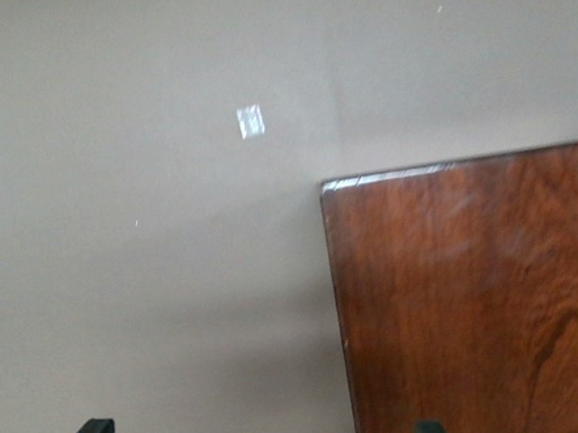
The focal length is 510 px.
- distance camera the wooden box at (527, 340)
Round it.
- 34 cm
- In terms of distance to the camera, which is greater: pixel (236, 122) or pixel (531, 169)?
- Pixel (236, 122)
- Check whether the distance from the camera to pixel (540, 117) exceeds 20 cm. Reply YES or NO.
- YES
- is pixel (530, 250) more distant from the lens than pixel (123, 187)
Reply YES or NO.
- NO
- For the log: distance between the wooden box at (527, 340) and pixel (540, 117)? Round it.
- 29 cm
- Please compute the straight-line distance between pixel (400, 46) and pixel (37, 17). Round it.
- 38 cm
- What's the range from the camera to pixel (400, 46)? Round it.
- 53 cm
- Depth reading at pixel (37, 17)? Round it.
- 54 cm
